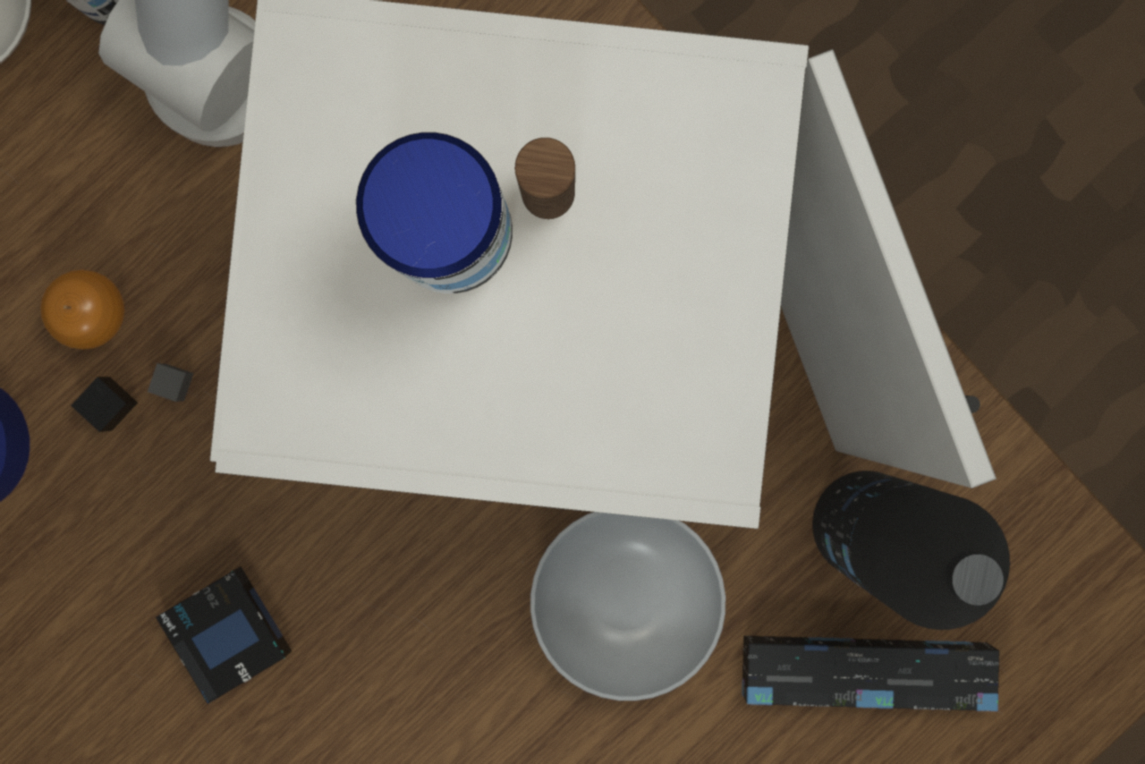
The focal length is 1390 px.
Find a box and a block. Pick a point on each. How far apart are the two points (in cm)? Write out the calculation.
Box: at (224, 634), depth ≈ 110.2 cm
Block: at (104, 403), depth ≈ 109.8 cm
Offset across the image ≈ 20.6 cm
Depth offset = 110.2 - 109.8 = 0.4 cm
Total distance = √(offset across the image² + depth offset²) = √(20.6² + 0.4²) = 20.6 cm
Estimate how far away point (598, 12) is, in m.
1.129
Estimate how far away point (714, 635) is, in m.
1.079
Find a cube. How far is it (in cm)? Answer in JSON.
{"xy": [170, 382], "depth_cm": 110.5}
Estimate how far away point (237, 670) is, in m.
1.102
